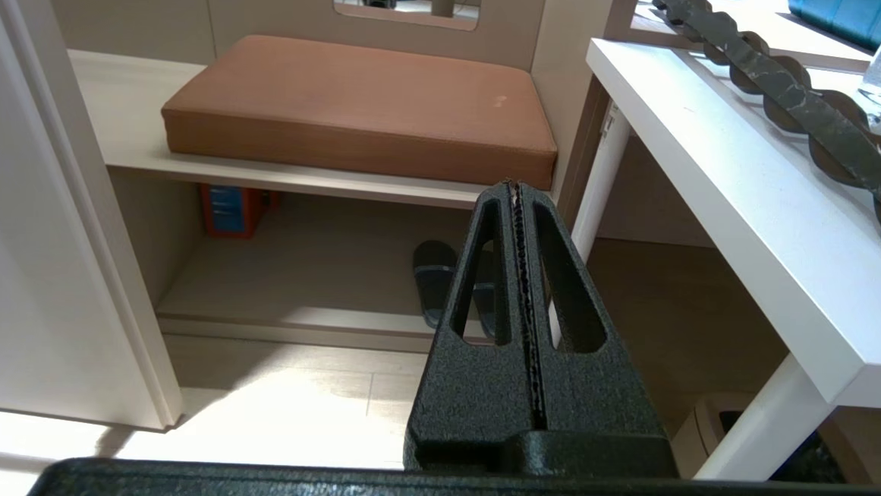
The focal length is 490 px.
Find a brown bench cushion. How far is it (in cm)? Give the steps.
Position in the image: (296, 102)
Edge pixels: (180, 90), (548, 128)
Size in pixels = √((548 − 180)² + (128 − 90)²) = 370 px
Real size ≈ 64.7 cm
Depth = focal length × real size / size in pixels = 490 × 64.7 / 370 = 85.7 cm
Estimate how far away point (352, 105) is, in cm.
87.4
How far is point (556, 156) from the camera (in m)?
0.852
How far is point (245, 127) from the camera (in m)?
0.805
